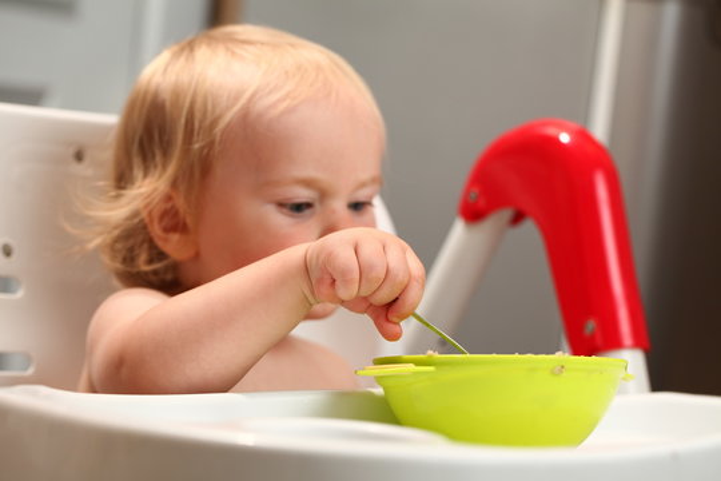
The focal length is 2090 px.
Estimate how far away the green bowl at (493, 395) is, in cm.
112.6
